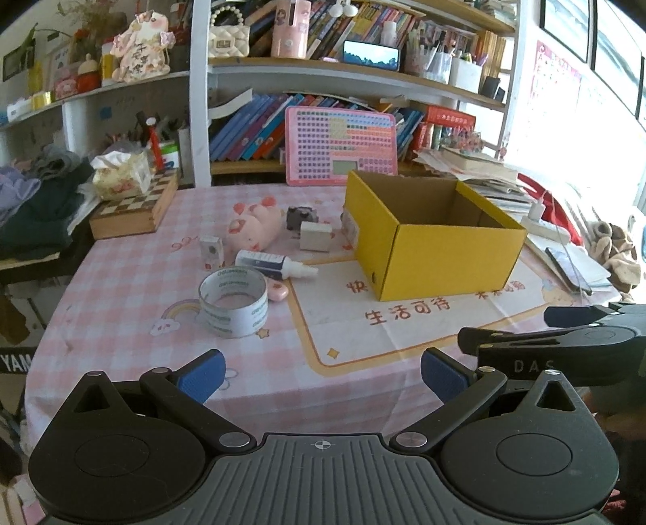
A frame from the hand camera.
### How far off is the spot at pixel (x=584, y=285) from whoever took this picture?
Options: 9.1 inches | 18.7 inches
18.7 inches

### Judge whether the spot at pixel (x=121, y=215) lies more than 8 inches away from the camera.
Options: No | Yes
Yes

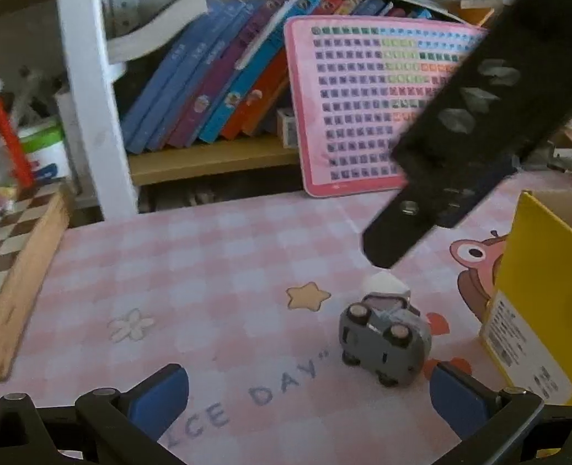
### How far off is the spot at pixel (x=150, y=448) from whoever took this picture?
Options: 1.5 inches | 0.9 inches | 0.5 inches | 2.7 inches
2.7 inches

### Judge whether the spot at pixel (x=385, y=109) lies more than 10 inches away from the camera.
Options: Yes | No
Yes

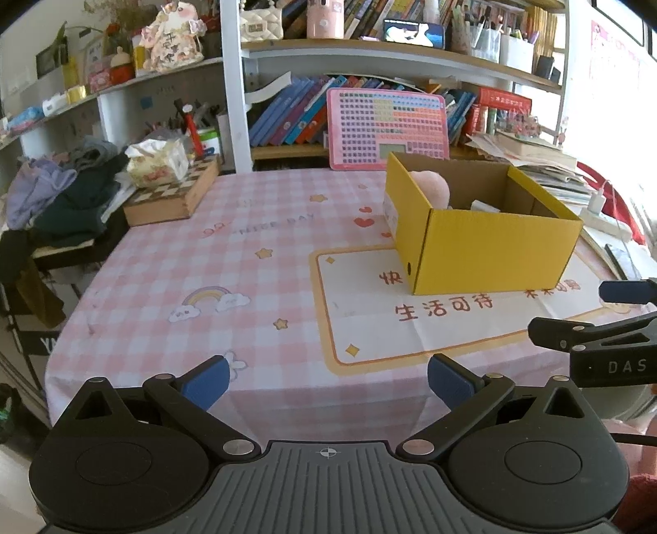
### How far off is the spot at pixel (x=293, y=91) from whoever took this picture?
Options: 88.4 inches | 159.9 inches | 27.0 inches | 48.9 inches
27.0 inches

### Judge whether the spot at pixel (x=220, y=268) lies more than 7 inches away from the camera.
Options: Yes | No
Yes

